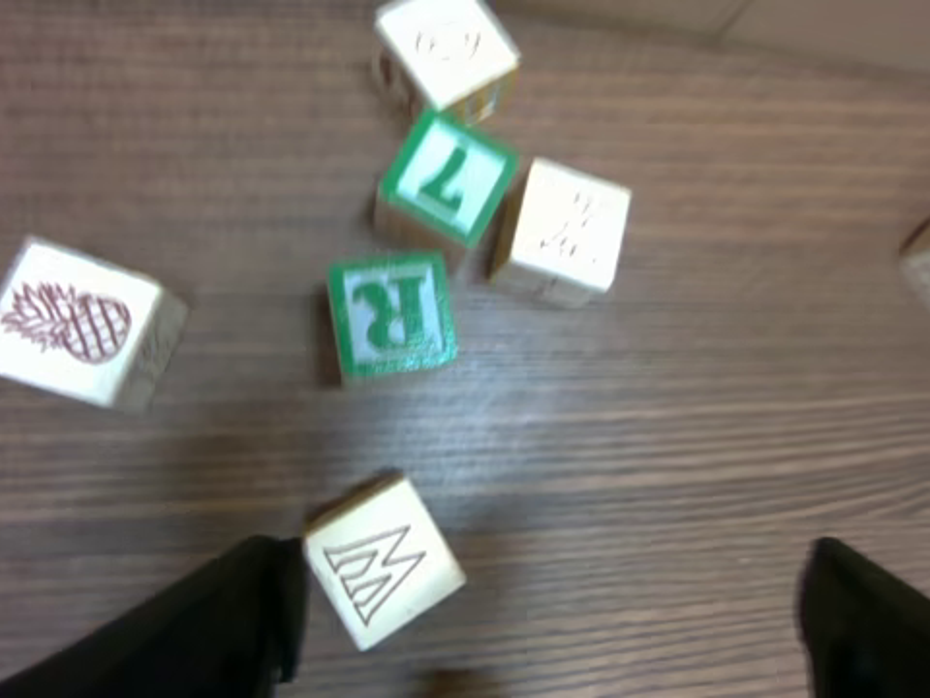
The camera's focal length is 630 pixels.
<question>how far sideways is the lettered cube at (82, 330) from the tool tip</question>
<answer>It comes to 10.0cm to the left.</answer>
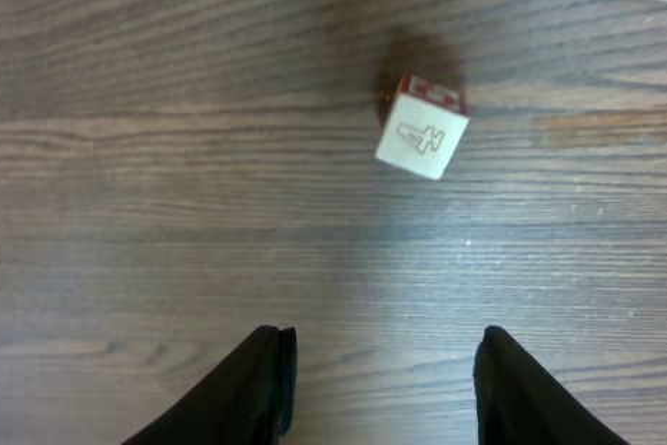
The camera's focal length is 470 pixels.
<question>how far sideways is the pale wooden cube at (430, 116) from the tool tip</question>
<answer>It comes to 2.4cm to the right.</answer>
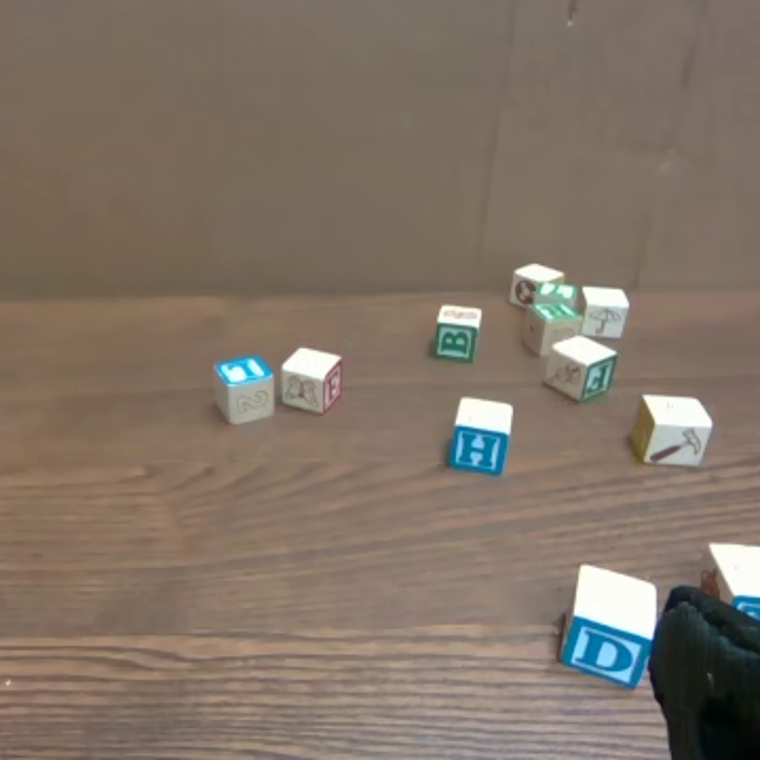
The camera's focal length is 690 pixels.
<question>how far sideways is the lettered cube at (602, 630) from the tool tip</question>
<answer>It comes to 12.2cm to the right.</answer>
